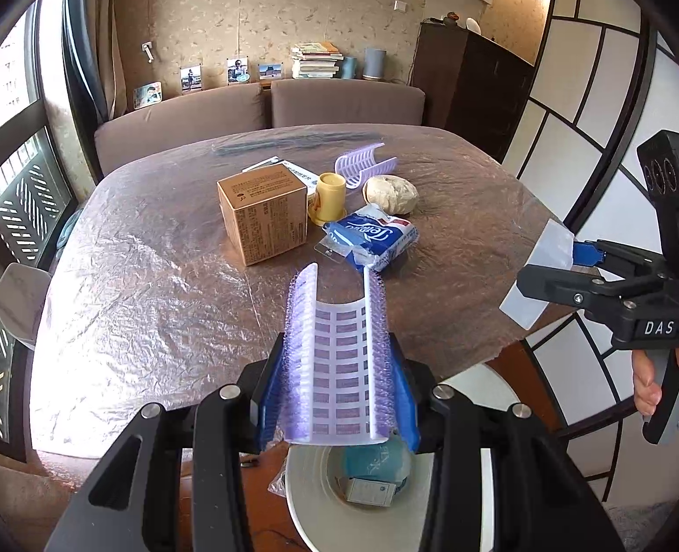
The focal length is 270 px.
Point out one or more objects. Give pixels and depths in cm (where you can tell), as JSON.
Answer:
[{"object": "table", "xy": [131, 325], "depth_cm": 16.0}, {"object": "brown cardboard box", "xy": [263, 215], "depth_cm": 18.1}, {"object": "yellow cup", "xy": [329, 197], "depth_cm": 22.5}, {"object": "white bin", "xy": [324, 519]}, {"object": "purple hair-roller sheet", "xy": [338, 356], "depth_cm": 9.5}, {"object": "blue-and-white tissue pack", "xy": [373, 241], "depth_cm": 19.6}]

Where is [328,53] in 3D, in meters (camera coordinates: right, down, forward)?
(-0.053, -1.261, 1.151)

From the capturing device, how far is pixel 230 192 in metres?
0.176

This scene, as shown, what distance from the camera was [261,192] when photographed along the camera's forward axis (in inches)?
6.99

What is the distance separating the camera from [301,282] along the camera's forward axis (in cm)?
11.1

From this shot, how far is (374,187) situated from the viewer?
25.7cm

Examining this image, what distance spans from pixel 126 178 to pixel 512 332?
51.2 cm

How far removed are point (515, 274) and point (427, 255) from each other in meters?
0.102

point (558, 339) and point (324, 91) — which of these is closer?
point (558, 339)

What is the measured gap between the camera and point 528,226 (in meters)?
0.299

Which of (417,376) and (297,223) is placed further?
(297,223)

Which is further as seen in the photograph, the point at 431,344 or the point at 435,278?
the point at 435,278

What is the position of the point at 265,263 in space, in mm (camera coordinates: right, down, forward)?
(-60, -10, 211)

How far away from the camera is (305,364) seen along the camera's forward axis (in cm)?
8.6

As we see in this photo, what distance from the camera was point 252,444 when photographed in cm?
6.4

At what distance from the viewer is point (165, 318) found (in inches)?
6.66

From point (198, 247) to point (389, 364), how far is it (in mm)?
198

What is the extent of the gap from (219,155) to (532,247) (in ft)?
1.427
